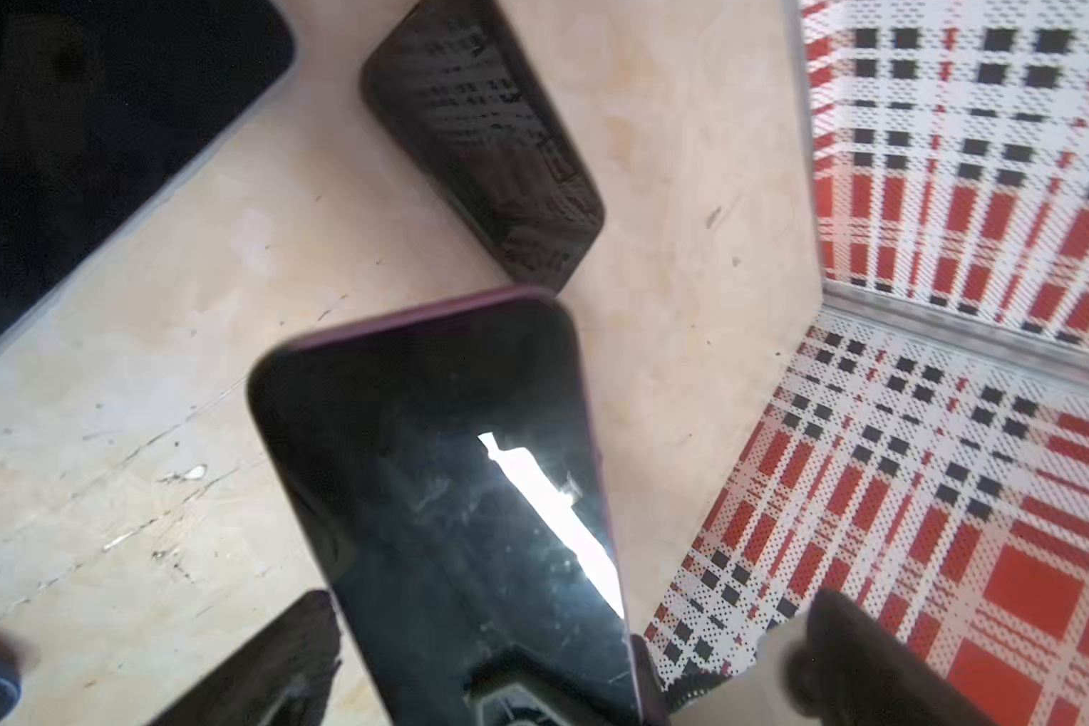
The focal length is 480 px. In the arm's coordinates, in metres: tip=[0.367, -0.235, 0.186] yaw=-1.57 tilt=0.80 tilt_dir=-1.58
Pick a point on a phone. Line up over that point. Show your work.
Phone: pixel (441, 514)
Spot straight below the gripper: (477, 538)
Offset right in the picture ≈ -0.005 m
Offset up in the picture ≈ 0.007 m
Picture right, in the arm's axes = (cos(yaw), sin(yaw)) = (cos(-1.57), sin(-1.57)) = (0.001, -1.000)
Picture up, in the arm's axes = (-sin(yaw), cos(yaw)) = (1.000, 0.001)
Move = offset right * picture right + offset up * picture up = -0.005 * (0.001, -1.000) + 0.007 * (1.000, 0.001) = (0.007, 0.005) m
New position = tip + move = (0.367, -0.235) + (0.007, 0.005) = (0.374, -0.230) m
Distance to move = sqrt(0.007^2 + 0.005^2) = 0.009 m
Lined up before moving (within 0.02 m)? 0.009 < 0.02, so yes
